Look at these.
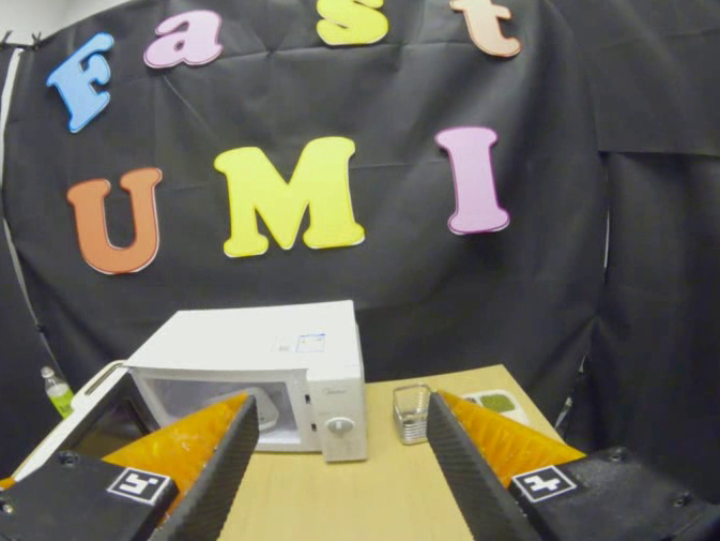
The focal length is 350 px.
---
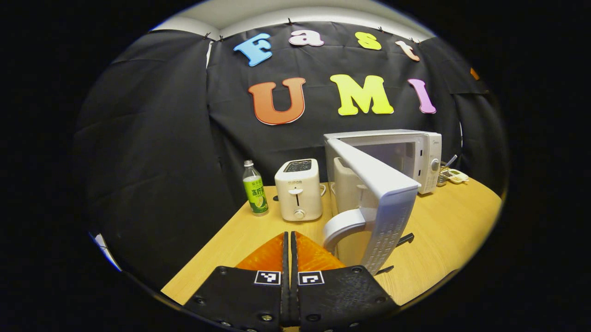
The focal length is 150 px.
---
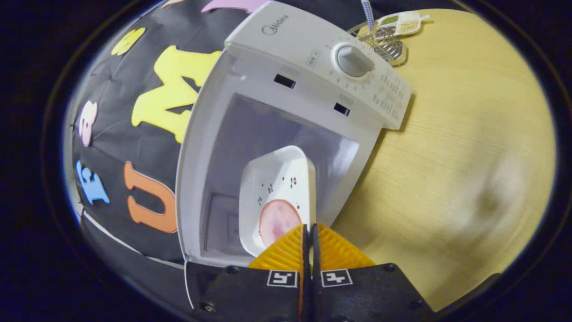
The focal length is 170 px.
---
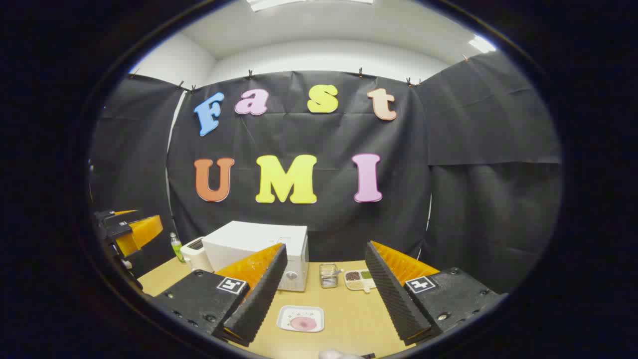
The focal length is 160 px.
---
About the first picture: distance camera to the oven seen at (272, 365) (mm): 499
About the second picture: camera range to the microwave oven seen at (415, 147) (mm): 352
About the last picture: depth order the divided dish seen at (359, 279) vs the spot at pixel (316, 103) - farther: spot at pixel (316, 103)
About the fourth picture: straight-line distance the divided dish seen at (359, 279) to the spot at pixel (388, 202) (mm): 540
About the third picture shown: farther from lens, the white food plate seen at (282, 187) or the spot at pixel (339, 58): white food plate seen at (282, 187)
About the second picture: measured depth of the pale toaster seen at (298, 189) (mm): 368
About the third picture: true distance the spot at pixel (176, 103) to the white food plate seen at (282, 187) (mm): 524
